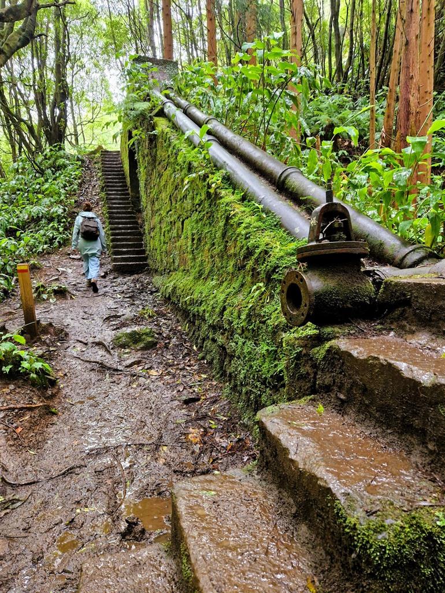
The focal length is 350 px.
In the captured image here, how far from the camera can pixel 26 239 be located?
813 cm

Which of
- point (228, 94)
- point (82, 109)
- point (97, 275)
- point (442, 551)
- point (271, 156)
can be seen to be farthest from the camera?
point (82, 109)

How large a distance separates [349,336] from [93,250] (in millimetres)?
6466

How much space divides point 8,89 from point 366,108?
17.5 m

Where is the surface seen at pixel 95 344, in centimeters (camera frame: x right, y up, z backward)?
(-178, -67, -486)

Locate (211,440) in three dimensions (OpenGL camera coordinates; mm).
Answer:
(-96, -1222, -2949)

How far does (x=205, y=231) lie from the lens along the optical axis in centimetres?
464

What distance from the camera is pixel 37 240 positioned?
9.32 metres

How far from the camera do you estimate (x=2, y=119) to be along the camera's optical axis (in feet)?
46.8

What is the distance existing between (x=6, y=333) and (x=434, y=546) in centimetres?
479

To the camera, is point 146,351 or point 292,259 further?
point 146,351

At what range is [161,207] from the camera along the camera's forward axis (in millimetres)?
7320

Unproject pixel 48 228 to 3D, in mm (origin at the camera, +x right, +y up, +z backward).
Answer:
(-4952, 1922, -9867)

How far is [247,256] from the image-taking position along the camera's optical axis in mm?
3445

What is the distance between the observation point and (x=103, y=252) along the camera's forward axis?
9492mm

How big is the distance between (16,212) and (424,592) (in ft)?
40.2

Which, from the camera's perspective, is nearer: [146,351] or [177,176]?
[146,351]

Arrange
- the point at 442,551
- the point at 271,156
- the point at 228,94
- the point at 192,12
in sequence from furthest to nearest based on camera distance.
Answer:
the point at 192,12 → the point at 228,94 → the point at 271,156 → the point at 442,551

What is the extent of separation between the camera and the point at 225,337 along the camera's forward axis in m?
3.59

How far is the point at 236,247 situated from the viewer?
146 inches

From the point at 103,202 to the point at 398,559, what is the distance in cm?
1163

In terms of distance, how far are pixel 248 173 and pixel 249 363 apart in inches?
88.9

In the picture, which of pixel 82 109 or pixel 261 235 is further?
pixel 82 109
